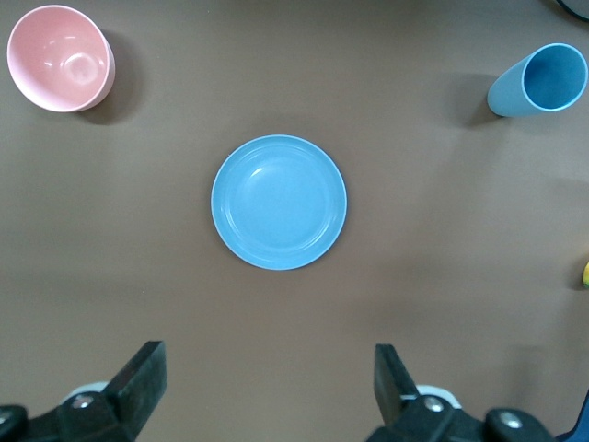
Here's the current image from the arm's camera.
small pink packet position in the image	small pink packet not visible
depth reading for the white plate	white plate not found
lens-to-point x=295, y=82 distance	53 centimeters
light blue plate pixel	x=278, y=202
